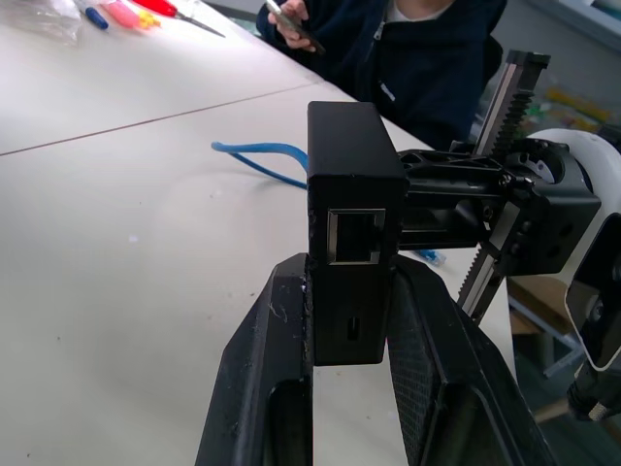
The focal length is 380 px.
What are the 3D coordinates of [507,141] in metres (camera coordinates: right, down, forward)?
(0.073, -0.035, 0.140)

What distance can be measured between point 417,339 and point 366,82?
0.747m

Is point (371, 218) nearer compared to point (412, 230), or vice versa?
point (371, 218)

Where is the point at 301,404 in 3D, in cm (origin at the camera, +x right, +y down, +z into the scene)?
(-0.1, 2.7, 6.0)

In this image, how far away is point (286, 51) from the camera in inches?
27.93

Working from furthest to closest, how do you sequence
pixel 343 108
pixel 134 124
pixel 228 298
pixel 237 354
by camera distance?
pixel 134 124 > pixel 228 298 > pixel 343 108 > pixel 237 354

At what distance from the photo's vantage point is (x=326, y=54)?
744 mm

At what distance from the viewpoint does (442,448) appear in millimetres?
63

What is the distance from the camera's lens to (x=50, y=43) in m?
0.326

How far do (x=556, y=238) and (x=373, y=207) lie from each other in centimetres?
7.9

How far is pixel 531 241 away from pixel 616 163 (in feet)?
0.161

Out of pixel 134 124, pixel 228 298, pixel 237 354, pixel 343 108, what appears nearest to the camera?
pixel 237 354

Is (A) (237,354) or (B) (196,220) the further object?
(B) (196,220)

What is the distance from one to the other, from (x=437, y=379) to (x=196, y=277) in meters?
0.178

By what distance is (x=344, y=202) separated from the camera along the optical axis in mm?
81

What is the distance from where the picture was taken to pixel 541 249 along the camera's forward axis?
125 mm

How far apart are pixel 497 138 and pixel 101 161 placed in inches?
9.24

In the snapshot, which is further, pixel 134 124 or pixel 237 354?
pixel 134 124

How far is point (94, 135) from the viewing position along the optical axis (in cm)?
26.6

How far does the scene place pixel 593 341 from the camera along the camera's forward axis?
0.128 meters

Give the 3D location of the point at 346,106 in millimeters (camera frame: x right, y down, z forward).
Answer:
(10, -36, 107)

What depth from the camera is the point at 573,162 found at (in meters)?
0.132

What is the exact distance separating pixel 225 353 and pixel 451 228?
0.306 ft
